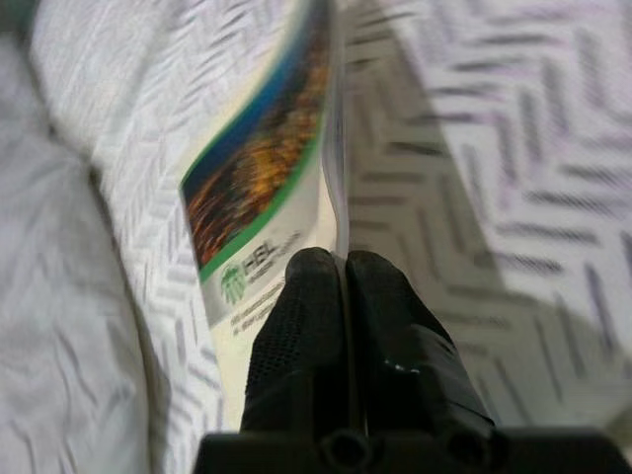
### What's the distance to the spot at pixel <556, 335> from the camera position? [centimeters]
Approx. 15.1 centimetres.

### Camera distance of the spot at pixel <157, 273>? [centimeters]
Approx. 32.0 centimetres.

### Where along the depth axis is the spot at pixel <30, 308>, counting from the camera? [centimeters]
Approx. 42.2 centimetres.

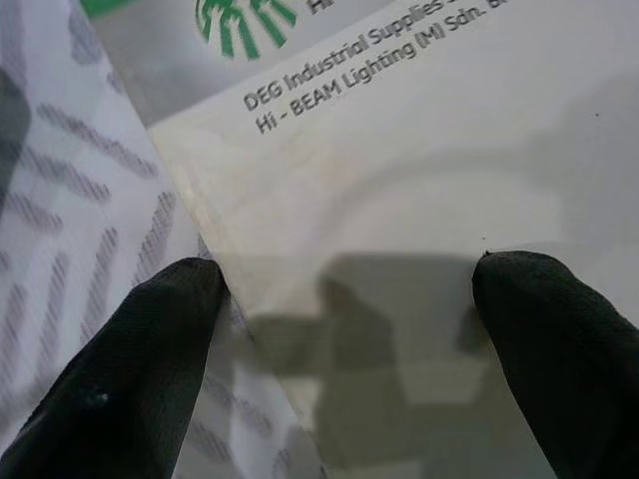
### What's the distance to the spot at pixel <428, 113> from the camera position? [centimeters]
Approx. 10.6 centimetres.

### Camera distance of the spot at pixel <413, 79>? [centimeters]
Approx. 10.6 centimetres.

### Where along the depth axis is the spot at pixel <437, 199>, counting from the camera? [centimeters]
Approx. 10.4 centimetres.

